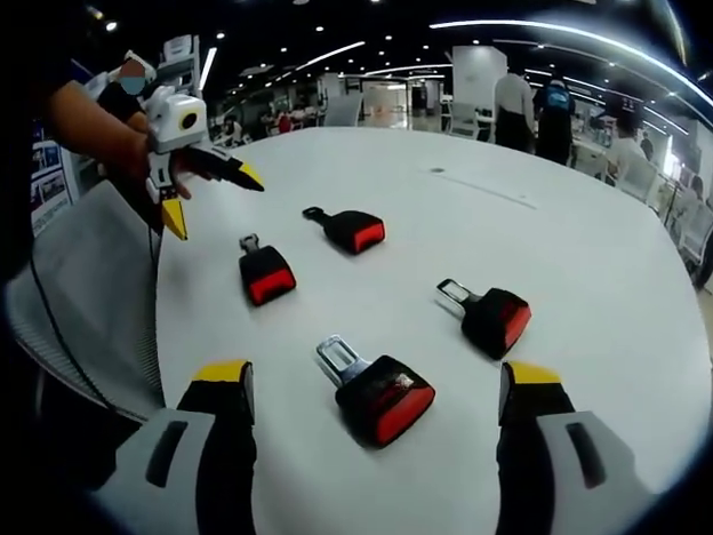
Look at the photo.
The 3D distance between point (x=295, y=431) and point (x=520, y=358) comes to 184 mm.
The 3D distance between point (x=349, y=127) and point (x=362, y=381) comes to 1520 mm.
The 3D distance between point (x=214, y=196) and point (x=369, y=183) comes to 461 mm.
